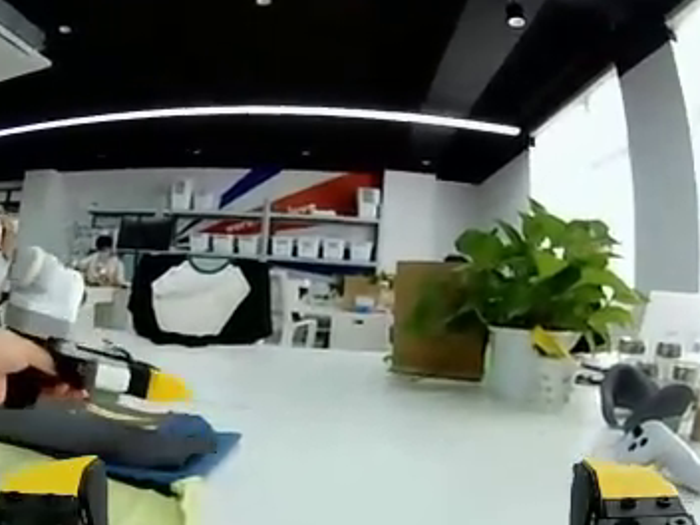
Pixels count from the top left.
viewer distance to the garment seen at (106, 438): 36 cm.
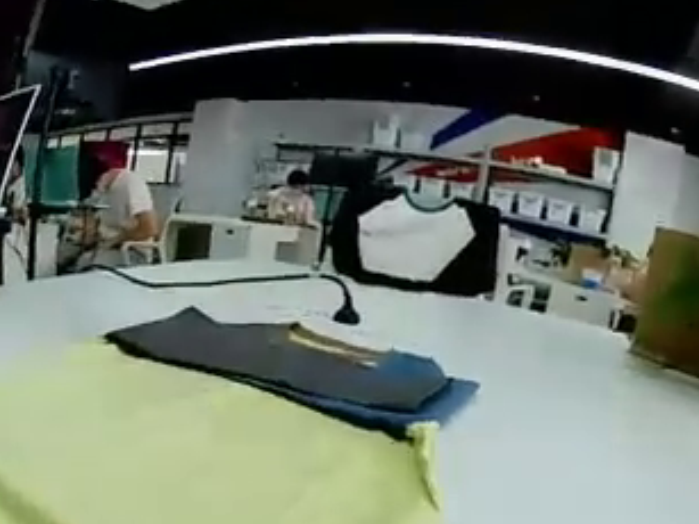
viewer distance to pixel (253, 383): 37 cm.
